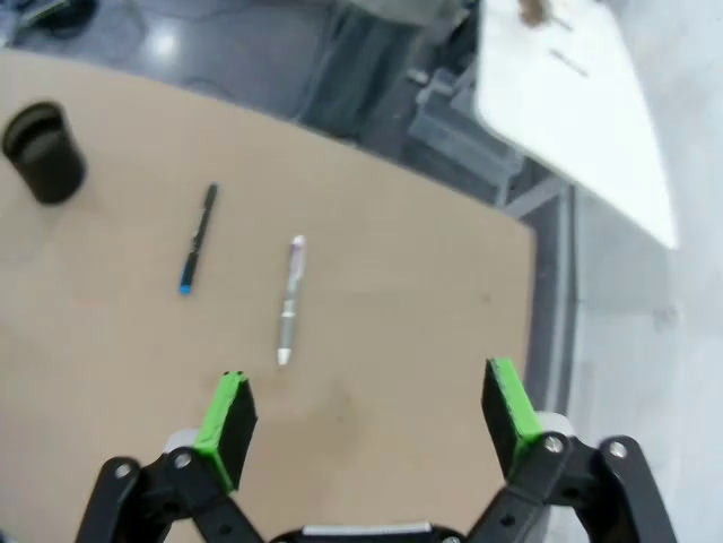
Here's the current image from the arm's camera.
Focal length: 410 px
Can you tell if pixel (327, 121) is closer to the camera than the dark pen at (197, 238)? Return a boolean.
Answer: False
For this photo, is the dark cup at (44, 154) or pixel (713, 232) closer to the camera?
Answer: The dark cup at (44, 154) is nearer the lens.
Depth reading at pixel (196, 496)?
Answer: Somewhere near 7.9 centimetres.
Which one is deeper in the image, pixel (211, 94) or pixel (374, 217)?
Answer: Farther: pixel (211, 94)
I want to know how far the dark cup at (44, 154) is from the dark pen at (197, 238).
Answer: I get 19.3 centimetres.
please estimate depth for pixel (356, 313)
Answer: I'd say 45.5 centimetres.
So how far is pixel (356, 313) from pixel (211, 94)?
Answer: 141.5 centimetres or so.
